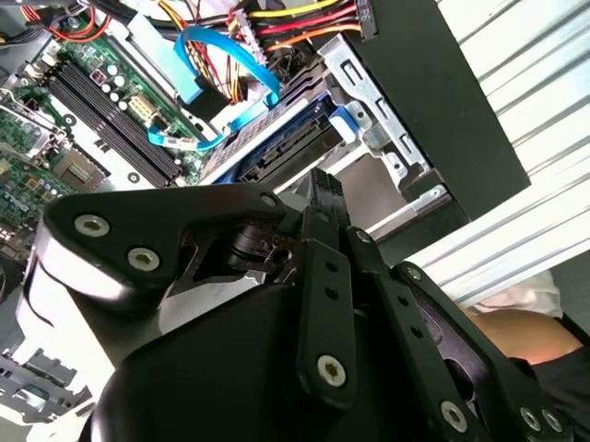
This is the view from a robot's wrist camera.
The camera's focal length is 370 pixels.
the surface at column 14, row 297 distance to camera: 360 mm.
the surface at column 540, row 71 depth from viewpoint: 322 mm.
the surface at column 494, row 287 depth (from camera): 453 mm.
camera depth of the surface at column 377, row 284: 100 mm.
